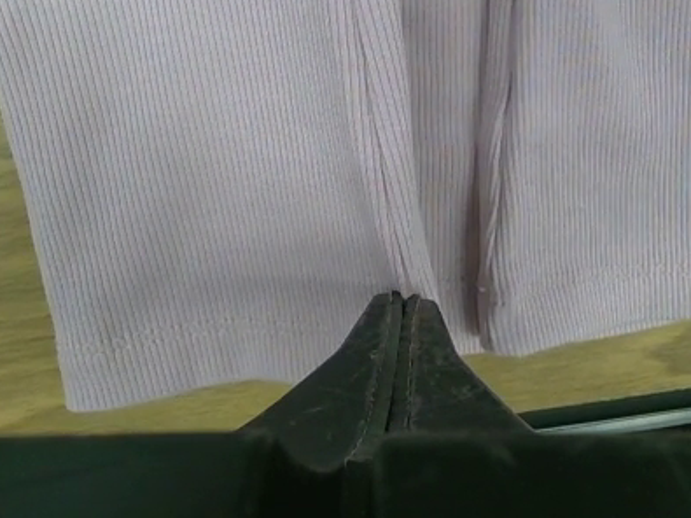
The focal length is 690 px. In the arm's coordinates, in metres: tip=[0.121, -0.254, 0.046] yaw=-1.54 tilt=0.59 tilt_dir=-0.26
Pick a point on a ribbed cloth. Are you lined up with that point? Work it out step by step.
Ribbed cloth: pixel (485, 60)
Where the gripper would land: (394, 280)
Offset right in the picture ≈ 0.025 m
Offset up in the picture ≈ 0.050 m
Picture right, in the arm's axes = (cos(yaw), sin(yaw)) = (cos(-1.54), sin(-1.54)) = (0.031, -1.000)
Picture up, in the arm's axes = (-sin(yaw), cos(yaw)) = (1.000, 0.031)
Move = offset right · picture right + offset up · picture up = 0.025 · (0.031, -1.000) + 0.050 · (1.000, 0.031) = (0.051, -0.023) m
Goal = tip + move = (0.121, -0.254) + (0.051, -0.023) = (0.172, -0.277) m
Distance to move = √(0.051² + (-0.023)²) = 0.056 m
Lined up (within 0.02 m)? 0.056 ≥ 0.02, so no
